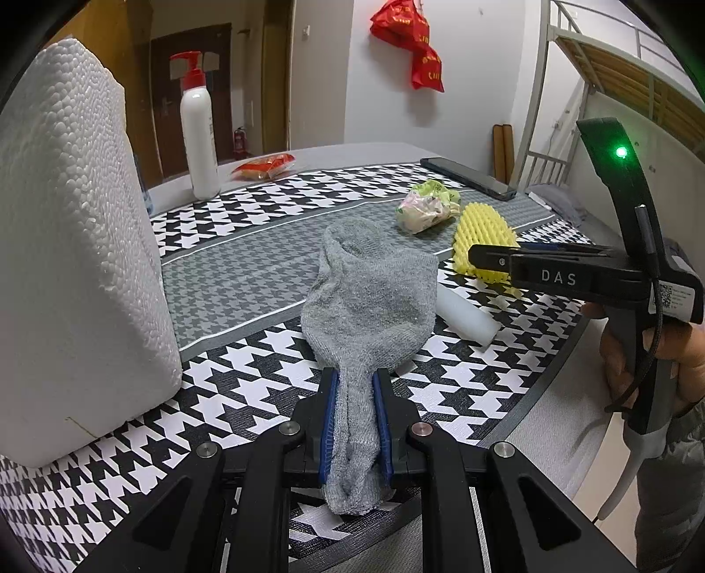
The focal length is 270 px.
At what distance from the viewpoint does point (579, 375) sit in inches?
5.33

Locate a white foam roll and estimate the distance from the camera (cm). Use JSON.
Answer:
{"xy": [467, 315], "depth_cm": 15.6}

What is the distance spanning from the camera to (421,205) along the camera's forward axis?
0.224 metres

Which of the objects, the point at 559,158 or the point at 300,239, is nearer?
the point at 300,239

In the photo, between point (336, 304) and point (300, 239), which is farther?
point (300, 239)

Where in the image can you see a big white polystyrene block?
(66, 243)

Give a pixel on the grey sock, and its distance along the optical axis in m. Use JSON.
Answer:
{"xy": [370, 300], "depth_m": 0.145}

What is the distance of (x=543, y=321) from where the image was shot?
0.560ft

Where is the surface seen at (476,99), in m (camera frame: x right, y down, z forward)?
(0.869, -1.472, 1.363)

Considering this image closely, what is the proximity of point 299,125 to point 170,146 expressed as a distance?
2.300 meters

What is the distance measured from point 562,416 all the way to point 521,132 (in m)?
2.519

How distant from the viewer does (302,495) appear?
0.298 ft

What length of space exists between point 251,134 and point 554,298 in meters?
3.445

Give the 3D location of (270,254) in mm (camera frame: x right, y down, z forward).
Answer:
(-66, -42, 204)

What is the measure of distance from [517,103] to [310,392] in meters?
2.648

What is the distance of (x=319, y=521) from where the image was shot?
8.3 cm

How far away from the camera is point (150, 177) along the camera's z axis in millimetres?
1953

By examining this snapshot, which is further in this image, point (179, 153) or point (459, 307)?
point (179, 153)

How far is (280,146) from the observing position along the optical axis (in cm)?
232.2

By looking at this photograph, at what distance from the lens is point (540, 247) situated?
7.39 inches
